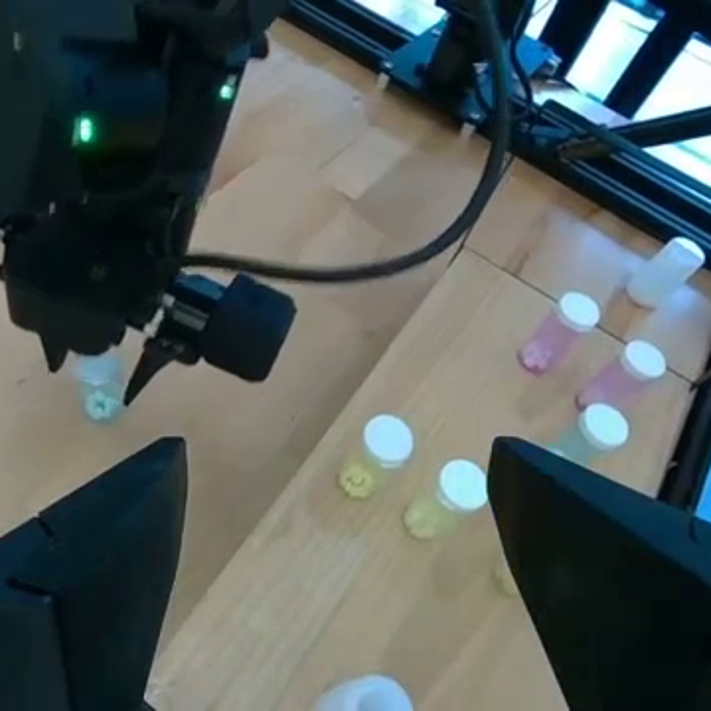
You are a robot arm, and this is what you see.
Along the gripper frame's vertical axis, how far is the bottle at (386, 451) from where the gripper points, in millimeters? 100 down
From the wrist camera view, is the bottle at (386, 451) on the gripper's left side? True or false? false
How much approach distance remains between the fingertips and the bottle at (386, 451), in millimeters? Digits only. 196
